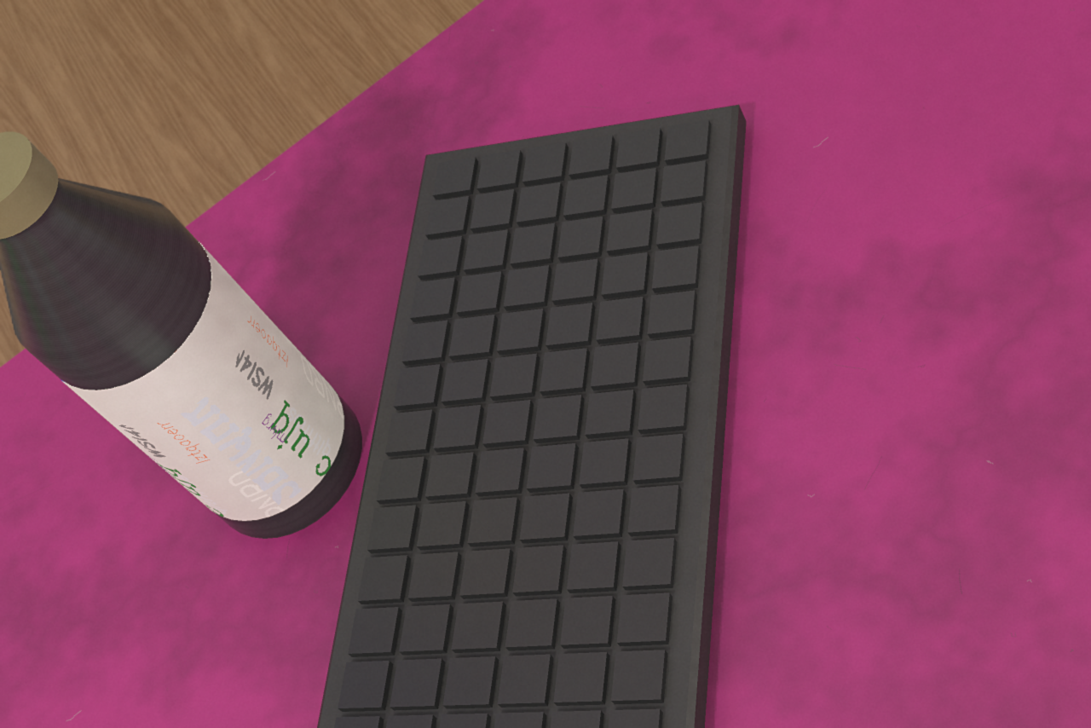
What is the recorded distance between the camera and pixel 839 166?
24.32 inches

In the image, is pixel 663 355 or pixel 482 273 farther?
pixel 482 273

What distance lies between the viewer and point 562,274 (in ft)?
2.026

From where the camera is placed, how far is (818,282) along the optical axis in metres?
0.594

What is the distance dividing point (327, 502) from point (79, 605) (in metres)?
0.107

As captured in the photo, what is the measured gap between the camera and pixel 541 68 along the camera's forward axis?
2.304 feet

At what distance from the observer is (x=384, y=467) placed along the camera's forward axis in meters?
0.601

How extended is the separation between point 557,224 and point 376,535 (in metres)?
0.136

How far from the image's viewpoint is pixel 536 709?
1.745 ft

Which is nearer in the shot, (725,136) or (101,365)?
(101,365)

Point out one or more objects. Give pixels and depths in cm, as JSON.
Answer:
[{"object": "bottle", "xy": [170, 349], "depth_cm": 53.7}]

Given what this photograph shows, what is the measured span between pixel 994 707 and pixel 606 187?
0.790ft

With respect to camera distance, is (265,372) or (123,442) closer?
(265,372)

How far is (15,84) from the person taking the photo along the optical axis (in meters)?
2.415

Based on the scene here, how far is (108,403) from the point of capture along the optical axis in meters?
0.550

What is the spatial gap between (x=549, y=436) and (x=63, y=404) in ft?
0.769

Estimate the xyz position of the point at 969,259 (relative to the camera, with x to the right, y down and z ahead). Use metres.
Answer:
(0.143, -0.035, 0.576)

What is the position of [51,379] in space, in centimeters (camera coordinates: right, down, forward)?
(-20.7, 0.7, 71.4)
